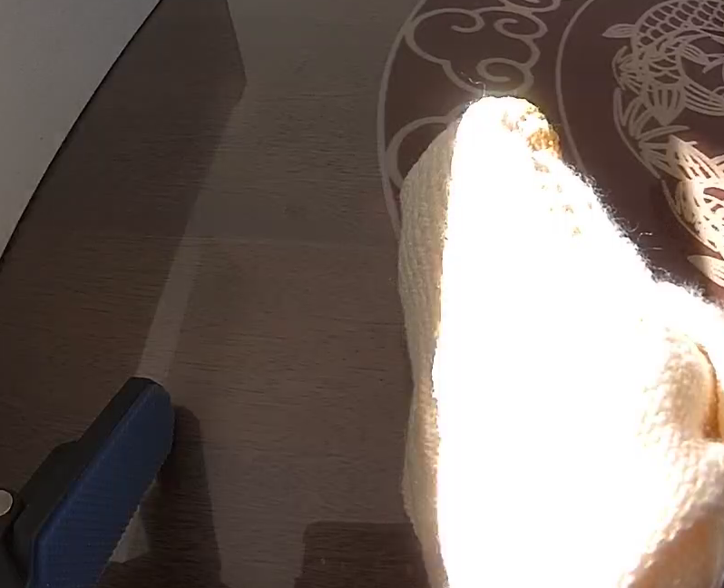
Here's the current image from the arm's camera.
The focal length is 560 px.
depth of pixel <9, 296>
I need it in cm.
13.9 cm
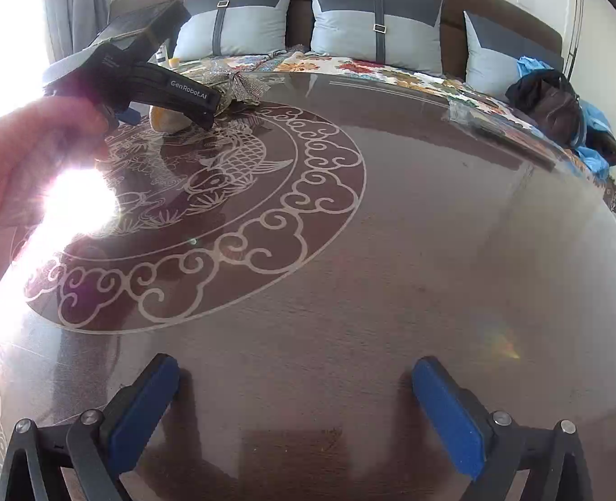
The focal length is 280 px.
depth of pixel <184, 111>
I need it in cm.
20.9 cm
